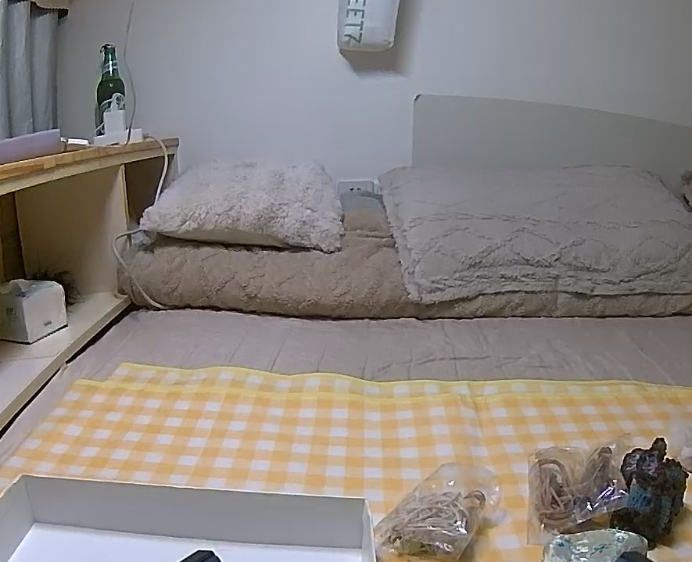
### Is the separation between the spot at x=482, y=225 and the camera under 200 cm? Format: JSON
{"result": true}

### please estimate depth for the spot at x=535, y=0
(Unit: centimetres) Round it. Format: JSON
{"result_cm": 127}

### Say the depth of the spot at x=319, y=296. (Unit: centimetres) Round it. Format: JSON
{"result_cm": 102}

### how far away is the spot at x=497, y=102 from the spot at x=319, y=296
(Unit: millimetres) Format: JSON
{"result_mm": 689}

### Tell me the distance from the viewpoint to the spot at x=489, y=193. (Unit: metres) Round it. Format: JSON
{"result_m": 1.18}

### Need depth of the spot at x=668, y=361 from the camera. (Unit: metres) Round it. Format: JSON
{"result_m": 0.81}

